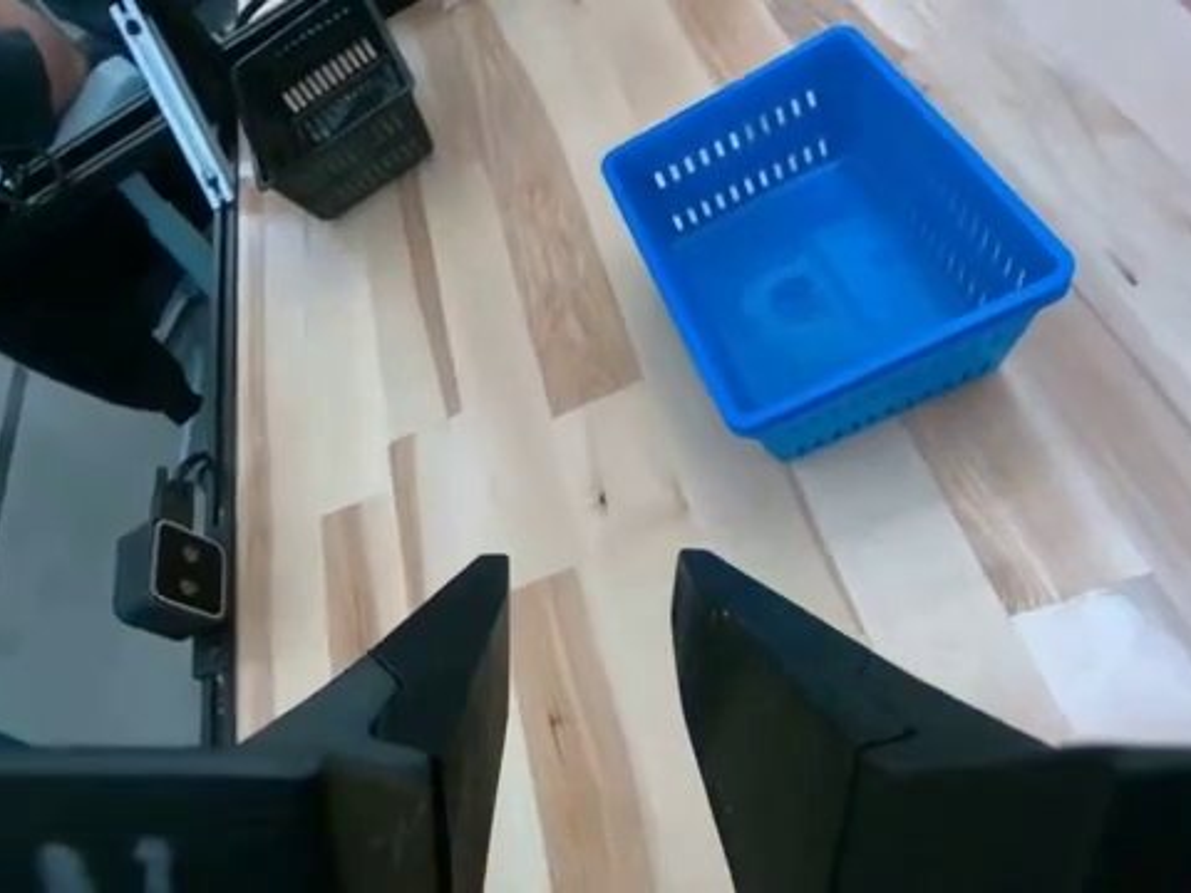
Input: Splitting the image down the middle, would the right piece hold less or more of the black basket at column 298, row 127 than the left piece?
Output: less
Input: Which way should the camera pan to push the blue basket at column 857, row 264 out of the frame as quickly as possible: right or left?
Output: left
